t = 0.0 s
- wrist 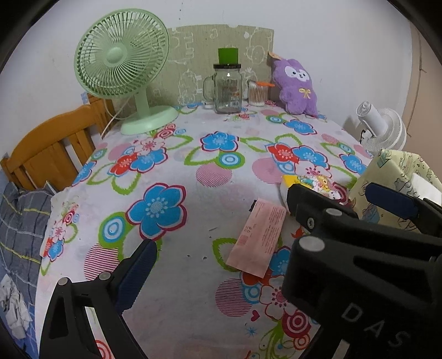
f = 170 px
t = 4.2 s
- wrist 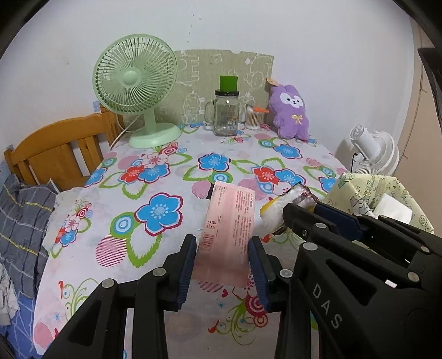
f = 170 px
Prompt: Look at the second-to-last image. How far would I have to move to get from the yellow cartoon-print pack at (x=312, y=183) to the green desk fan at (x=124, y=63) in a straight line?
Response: Around 0.38 meters.

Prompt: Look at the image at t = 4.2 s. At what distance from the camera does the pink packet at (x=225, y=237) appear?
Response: About 0.12 meters.

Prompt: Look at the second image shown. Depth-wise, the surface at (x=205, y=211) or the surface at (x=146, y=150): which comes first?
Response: The surface at (x=205, y=211) is nearer.

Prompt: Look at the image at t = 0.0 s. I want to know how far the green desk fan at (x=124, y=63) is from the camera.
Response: Roughly 0.21 meters from the viewpoint.

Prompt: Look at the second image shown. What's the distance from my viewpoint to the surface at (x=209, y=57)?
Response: It's about 0.49 meters away.

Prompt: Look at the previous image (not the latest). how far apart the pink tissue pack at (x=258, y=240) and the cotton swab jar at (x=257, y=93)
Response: Looks like 0.46 meters.

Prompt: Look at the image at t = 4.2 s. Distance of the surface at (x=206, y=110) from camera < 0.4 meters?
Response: no

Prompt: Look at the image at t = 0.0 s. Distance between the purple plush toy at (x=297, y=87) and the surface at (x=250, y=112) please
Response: approx 0.17 meters

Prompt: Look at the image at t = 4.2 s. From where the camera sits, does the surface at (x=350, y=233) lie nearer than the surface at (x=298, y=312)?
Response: no

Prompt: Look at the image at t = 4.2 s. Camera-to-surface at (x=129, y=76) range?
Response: I'd estimate 0.30 meters.

